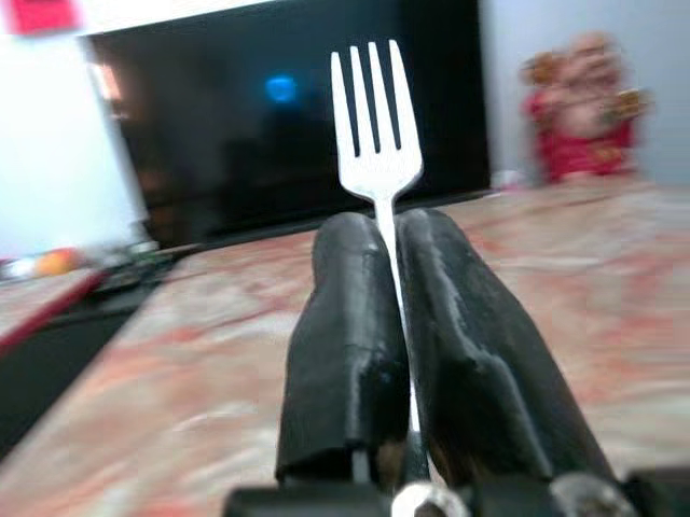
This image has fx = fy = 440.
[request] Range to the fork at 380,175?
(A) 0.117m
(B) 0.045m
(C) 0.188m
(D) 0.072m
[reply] (A)
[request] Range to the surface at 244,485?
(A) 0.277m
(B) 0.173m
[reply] (A)
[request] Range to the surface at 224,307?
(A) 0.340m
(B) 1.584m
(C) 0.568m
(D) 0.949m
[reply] (C)
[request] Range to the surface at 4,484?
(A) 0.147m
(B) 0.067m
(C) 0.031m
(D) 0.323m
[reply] (D)
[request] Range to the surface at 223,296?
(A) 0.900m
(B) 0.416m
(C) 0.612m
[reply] (C)
